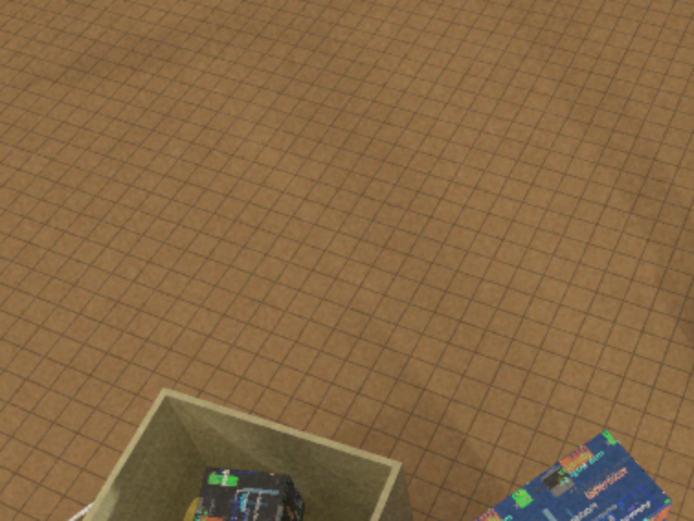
(1) Identify whichever of the surface at <127, 314> and the surface at <179, 514> lies farther from the camera. Answer in a sentence.
Solution: The surface at <127, 314> is further away.
(2) Estimate the extra distance from the camera to the surface at <529, 279> compared with the surface at <127, 514>. Answer in a sentence.
Solution: The surface at <529, 279> is 0.238 meters farther back.
(3) Which of the surface at <687, 507> and the surface at <98, 410> is at the greater distance from the camera? Answer in a sentence.
Solution: The surface at <98, 410> is more distant.
(4) How far away from the viewer does the surface at <204, 294> sit? Tell me briefly.
Solution: 1.008 meters.
